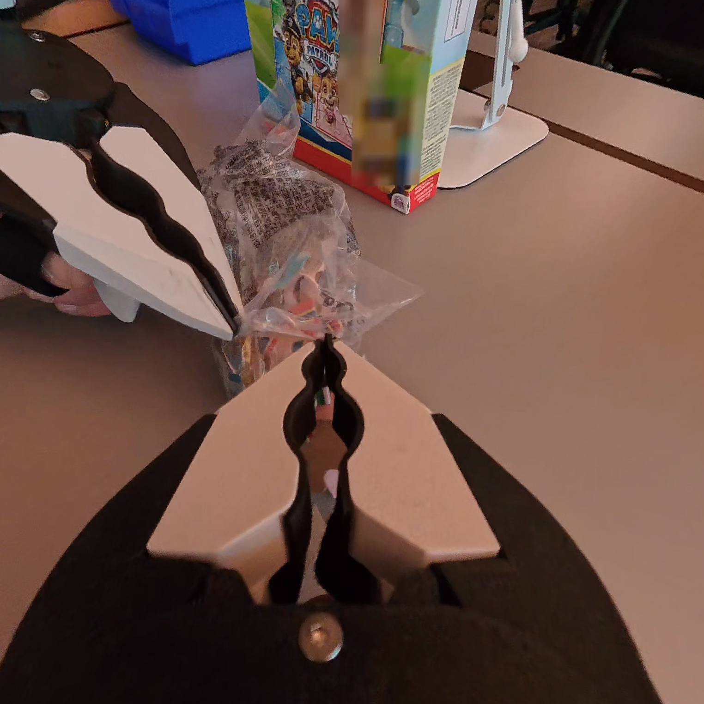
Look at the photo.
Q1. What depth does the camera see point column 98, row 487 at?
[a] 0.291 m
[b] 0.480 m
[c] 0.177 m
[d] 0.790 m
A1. c

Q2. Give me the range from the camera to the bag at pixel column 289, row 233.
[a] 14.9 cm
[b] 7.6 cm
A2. a

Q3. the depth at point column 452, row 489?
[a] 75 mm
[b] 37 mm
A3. a

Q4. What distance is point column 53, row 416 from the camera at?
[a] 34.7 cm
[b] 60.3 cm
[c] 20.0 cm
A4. c

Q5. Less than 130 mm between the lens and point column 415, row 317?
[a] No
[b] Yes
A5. a

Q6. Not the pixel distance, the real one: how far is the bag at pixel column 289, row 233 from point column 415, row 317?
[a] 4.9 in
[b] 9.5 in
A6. a

